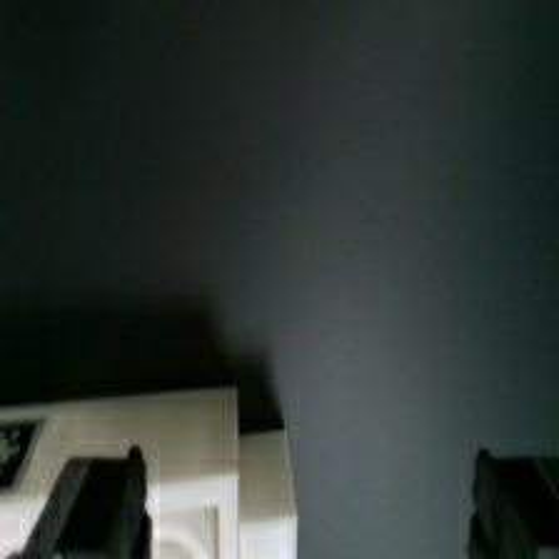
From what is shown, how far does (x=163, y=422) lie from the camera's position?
144mm

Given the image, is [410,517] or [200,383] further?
[410,517]

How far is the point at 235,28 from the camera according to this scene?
0.132 m

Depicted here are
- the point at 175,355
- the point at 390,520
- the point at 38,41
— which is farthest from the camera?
the point at 390,520

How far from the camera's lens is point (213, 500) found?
13.0 centimetres

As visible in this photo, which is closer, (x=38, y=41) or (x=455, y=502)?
(x=38, y=41)

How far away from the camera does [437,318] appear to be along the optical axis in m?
0.166

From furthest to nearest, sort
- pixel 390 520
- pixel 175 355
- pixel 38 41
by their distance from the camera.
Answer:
pixel 390 520
pixel 175 355
pixel 38 41

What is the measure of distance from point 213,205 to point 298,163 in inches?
1.26

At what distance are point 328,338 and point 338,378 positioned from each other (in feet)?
0.039

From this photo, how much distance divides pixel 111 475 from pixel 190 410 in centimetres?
7.1

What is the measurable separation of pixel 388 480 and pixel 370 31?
4.34 inches

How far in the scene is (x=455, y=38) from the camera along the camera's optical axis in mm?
143

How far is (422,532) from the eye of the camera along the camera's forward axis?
7.43 inches

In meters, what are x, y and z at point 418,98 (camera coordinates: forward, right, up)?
(0.145, 0.049, 0.037)

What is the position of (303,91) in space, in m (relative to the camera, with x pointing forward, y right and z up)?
(0.139, 0.007, 0.036)

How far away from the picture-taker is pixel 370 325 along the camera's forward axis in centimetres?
16.2

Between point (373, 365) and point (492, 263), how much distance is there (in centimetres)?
5.5

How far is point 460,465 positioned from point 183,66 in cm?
15.5

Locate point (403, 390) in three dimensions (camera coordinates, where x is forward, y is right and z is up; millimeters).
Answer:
(171, 52, -28)

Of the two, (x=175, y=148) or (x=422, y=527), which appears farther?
(x=422, y=527)

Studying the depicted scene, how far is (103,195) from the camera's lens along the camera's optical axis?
13.6 cm

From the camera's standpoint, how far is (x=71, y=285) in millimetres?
141
